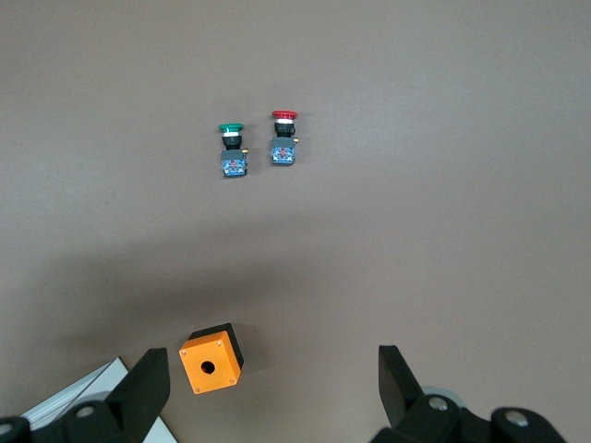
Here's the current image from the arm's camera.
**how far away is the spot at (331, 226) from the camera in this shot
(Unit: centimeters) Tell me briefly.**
Somewhere near 57.4 cm.

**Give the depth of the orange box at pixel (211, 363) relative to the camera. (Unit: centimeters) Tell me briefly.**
Its depth is about 56.0 cm.

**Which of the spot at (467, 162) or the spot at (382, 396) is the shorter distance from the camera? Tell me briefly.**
The spot at (382, 396) sits closer.

